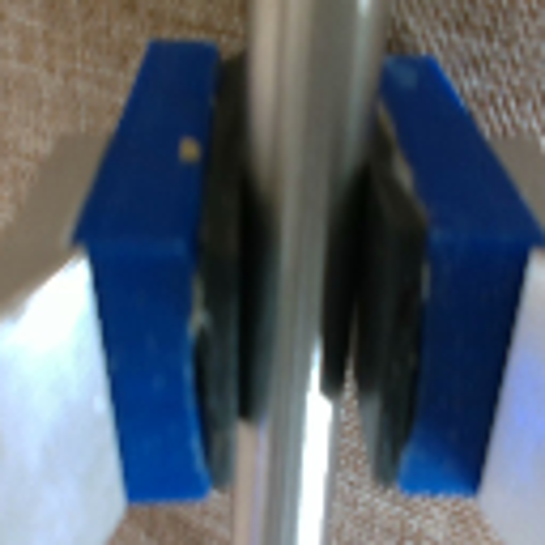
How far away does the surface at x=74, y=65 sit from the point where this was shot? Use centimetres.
Roughly 14cm.
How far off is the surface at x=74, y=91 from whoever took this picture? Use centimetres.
Maybe 14cm.
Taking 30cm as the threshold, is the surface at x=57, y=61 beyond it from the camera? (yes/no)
No
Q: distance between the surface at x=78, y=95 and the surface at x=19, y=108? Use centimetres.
Approximately 2cm.
